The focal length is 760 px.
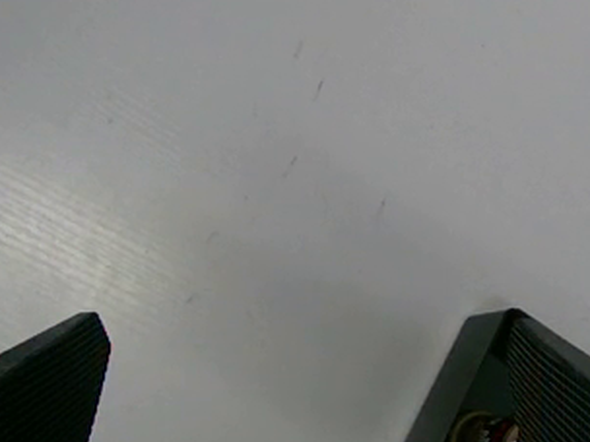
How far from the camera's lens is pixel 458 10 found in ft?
1.731

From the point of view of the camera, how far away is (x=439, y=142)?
0.503 metres

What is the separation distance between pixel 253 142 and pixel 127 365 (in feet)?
0.498

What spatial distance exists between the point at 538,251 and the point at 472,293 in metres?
0.059

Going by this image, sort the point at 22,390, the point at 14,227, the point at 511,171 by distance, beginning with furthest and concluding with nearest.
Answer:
1. the point at 511,171
2. the point at 14,227
3. the point at 22,390

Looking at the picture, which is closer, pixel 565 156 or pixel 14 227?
pixel 14 227

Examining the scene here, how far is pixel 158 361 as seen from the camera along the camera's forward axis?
429mm

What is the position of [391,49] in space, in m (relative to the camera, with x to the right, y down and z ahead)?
(0.065, -0.114, 0.507)

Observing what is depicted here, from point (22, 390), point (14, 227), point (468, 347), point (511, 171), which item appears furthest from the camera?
point (511, 171)

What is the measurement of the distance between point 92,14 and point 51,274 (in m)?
0.157

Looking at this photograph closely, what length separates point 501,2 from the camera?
0.538 m

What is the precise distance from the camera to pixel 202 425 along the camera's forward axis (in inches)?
16.85

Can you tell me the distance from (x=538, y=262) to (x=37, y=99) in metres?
0.331

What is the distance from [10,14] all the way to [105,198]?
12.1cm

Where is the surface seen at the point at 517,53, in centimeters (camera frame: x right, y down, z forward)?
(15.8, -11.9, 53.3)

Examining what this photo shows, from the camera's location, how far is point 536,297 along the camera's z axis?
499mm

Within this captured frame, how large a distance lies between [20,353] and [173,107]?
354mm

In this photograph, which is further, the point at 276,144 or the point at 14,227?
the point at 276,144

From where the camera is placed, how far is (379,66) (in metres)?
0.502

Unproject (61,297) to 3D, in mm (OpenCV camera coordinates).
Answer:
(-128, 42, 423)

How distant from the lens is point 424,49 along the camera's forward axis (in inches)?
20.22

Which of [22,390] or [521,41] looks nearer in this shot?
[22,390]

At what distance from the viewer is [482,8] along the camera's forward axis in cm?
53.3
